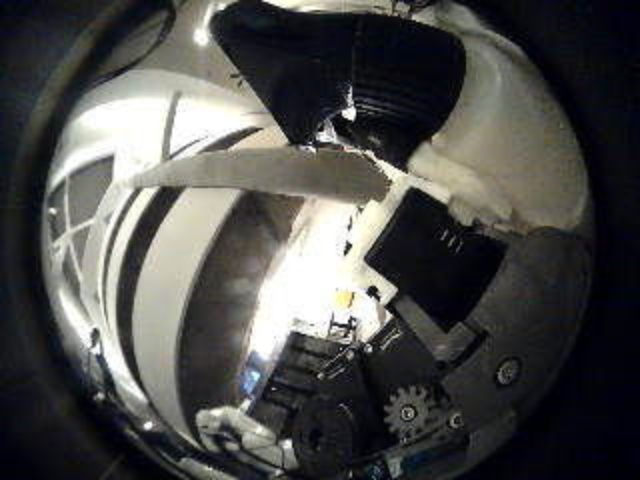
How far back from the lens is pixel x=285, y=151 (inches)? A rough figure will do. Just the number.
64
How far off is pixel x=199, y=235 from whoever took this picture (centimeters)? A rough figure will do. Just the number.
159
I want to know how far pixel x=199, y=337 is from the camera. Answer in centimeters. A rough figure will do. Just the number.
142
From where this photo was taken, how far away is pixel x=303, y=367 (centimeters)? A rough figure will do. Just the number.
303
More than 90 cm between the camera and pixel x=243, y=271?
Yes
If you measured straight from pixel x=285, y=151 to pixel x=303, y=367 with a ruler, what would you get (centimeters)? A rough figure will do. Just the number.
450
